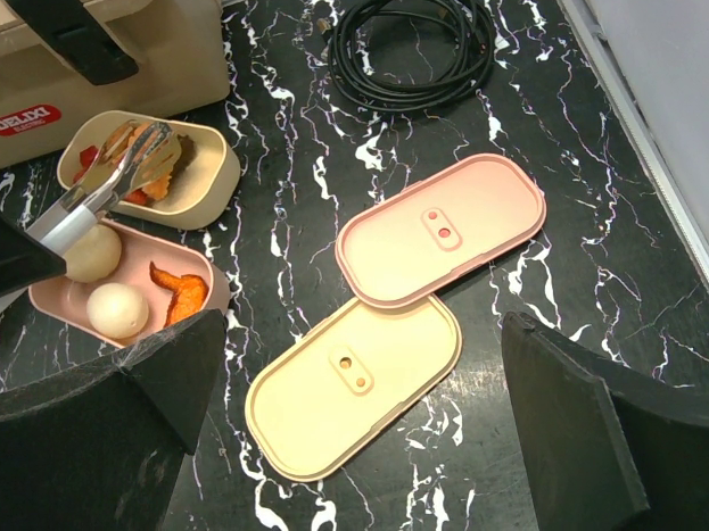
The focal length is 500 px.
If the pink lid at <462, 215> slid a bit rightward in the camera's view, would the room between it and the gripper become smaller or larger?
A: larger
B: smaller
A
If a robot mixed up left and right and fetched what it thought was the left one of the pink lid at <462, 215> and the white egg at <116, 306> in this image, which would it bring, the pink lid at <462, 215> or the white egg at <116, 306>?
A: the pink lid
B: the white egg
A
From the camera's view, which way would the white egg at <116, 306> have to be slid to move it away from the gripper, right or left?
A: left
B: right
A
